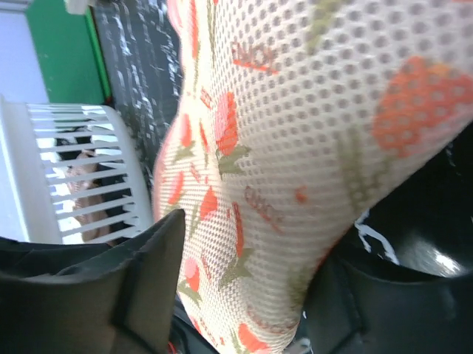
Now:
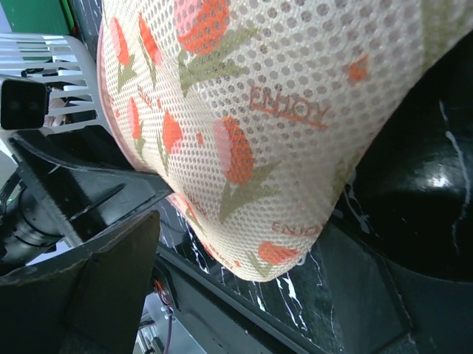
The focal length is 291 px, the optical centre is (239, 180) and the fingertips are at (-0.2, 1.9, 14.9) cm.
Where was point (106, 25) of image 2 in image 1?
[179, 116]
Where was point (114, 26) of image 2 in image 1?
[185, 119]
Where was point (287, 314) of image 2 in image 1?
out of view
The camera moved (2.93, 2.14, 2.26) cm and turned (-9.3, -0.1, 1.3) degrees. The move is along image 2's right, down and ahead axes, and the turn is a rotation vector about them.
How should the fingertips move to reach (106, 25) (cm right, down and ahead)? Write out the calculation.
Match in image 1: (179, 116)
Lens distortion: small
Corrected for the turn = (179, 116) rotated by (9.3, 0.1, -1.3) degrees = (174, 66)
Shift in x = 174 − 106 = 68 px
Pixels from centre = 174 − 239 = -65 px
Depth = (focal length × move right − pixels from centre × move ahead) ÷ shift = (291 × 2.93 − (-65) × 2.26) ÷ 68 = (852.63 − (-146.9)) ÷ 68 = 999.53 ÷ 68 = 14.7 cm
Right of the camera ≈ -6.8 cm
Down from the camera ≈ -8.0 cm
Offset = (right, down, depth) − fingertips = (-6.8, -8.0, 14.7) − (-0.2, 1.9, 14.9) = (-6.6, -9.9, -0.2) cm
Would closing now pinch that exact spot? no
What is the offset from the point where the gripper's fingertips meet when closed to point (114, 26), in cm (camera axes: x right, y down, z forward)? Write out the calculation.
Match in image 1: (185, 119)
Lens distortion: small
Corrected for the turn = (185, 119) rotated by (9.3, 0.1, -1.3) degrees = (181, 69)
Shift in x = 181 − 114 = 67 px
Pixels from centre = 181 − 239 = -58 px
Depth = (focal length × move right − pixels from centre × move ahead) ÷ shift = (291 × 2.93 − (-58) × 2.26) ÷ 67 = (852.63 − (-131.08)) ÷ 67 = 983.71 ÷ 67 = 14.7 cm
Right of the camera = (x − centre x) × depth ÷ focal length = (114 − 239) × 14.7 ÷ 291 = -6.3 cm
Down from the camera = (y − centre y) × depth ÷ focal length = (26 − 180) × 14.7 ÷ 291 = -7.8 cm
Offset = (right, down, depth) − fingertips = (-6.3, -7.8, 14.7) − (-0.2, 1.9, 14.9) = (-6.1, -9.7, -0.2) cm
Would closing now pinch that exact spot? no
